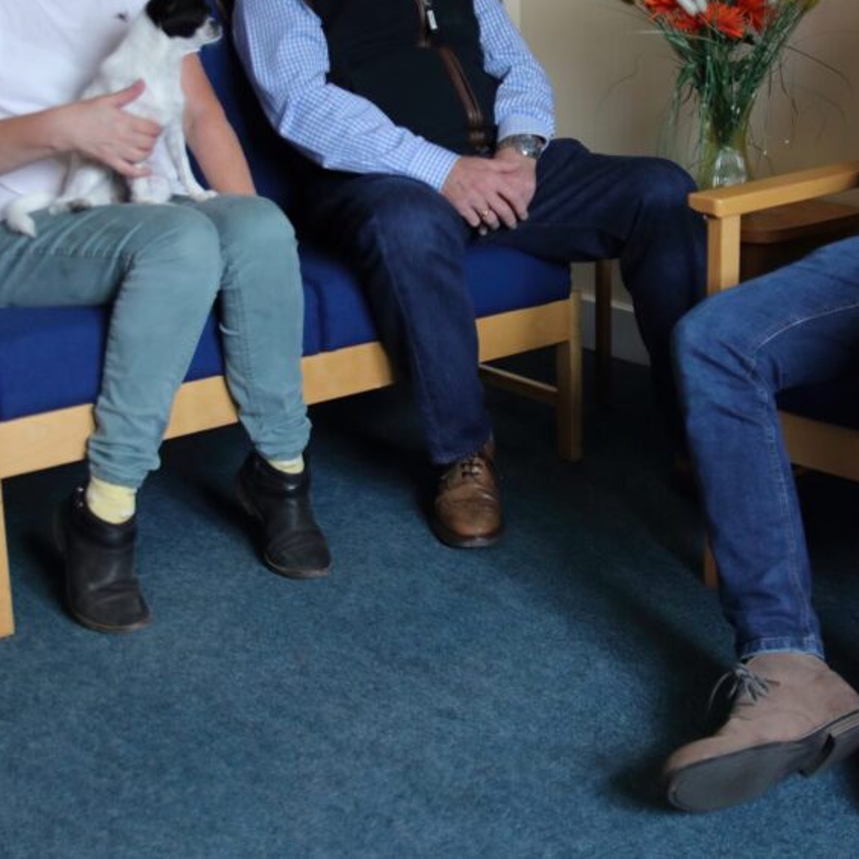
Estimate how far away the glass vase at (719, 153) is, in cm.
282.0
